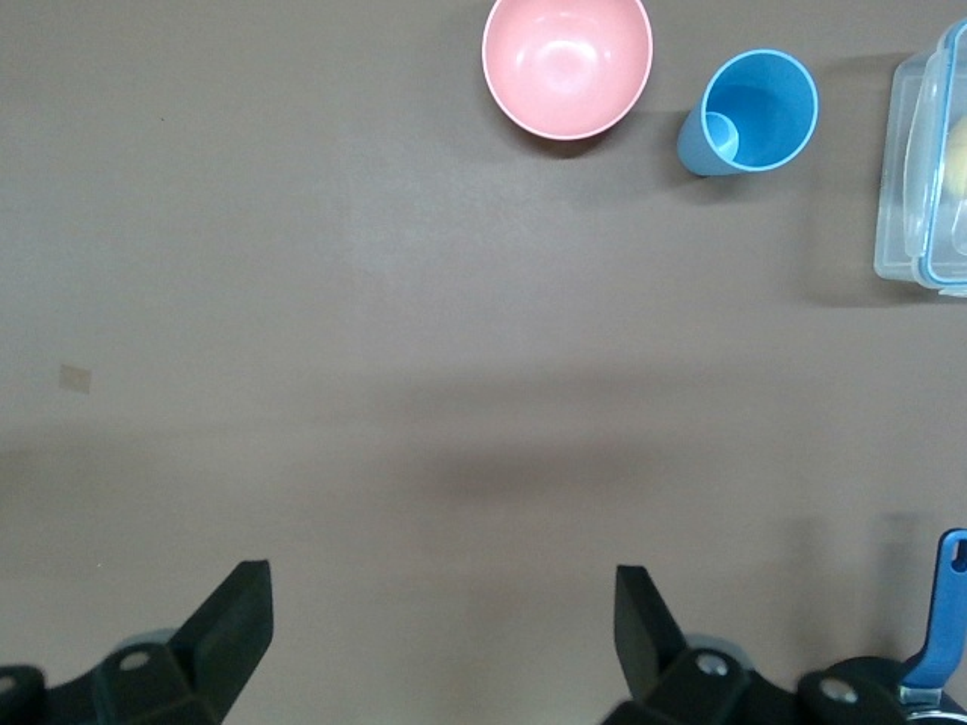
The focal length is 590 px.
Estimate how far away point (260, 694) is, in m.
0.607
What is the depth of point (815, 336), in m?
0.542
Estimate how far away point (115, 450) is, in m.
0.571
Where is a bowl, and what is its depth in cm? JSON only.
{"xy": [565, 61], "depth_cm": 50.1}
